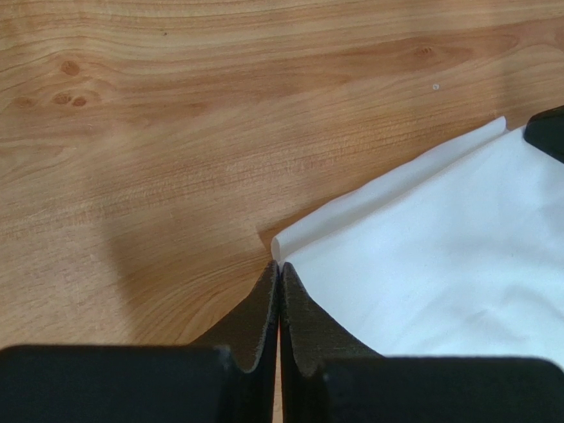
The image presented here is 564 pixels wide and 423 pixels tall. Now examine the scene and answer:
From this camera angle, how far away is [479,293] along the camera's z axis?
7.40 inches

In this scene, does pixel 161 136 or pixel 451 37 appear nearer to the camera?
pixel 161 136

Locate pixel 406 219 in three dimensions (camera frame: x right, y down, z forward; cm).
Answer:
(5.2, 0.3, 17.6)

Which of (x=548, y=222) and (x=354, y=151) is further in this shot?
(x=548, y=222)

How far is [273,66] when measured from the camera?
0.16m

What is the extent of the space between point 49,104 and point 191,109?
47 mm

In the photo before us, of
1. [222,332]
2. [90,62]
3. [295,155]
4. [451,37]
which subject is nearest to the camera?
[222,332]

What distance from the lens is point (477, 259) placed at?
0.19 meters

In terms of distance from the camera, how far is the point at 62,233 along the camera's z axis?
0.466ft

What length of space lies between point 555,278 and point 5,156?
237 mm

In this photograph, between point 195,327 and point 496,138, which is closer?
point 195,327

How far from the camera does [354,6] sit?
6.79 inches

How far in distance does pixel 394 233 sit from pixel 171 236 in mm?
90

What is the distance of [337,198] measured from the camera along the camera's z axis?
0.17m

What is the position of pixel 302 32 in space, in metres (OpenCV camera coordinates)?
(0.008, -0.070, 0.166)

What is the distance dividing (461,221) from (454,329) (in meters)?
0.05

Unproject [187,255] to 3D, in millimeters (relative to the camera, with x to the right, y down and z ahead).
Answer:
(-35, 16, 155)

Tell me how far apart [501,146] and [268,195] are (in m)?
0.11

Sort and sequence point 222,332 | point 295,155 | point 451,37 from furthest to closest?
point 451,37
point 295,155
point 222,332

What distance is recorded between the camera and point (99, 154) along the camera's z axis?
0.14m

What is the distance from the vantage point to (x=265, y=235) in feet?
0.54

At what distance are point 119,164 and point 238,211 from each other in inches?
1.79

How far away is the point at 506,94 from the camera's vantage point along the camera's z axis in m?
0.20
